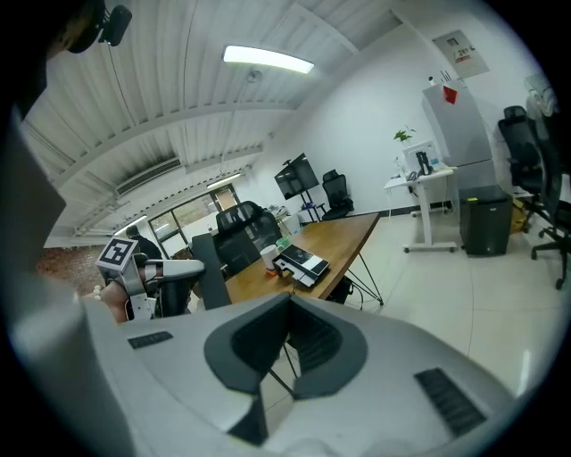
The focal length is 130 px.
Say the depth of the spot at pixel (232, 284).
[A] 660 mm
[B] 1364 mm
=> [A] 660 mm
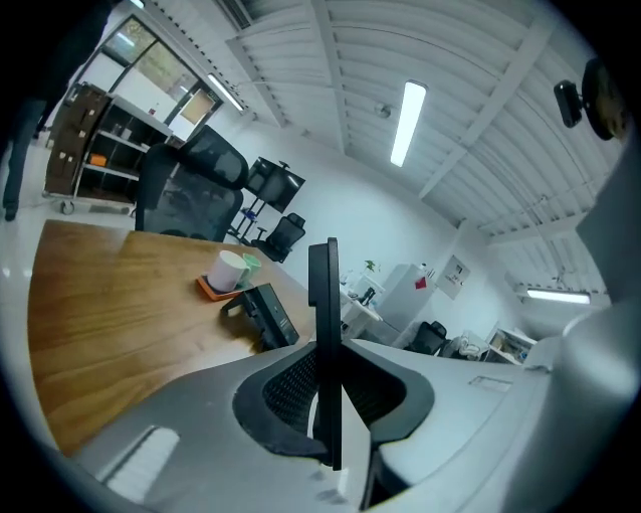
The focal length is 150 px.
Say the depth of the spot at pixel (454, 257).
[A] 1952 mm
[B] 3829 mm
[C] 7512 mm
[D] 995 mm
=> [A] 1952 mm
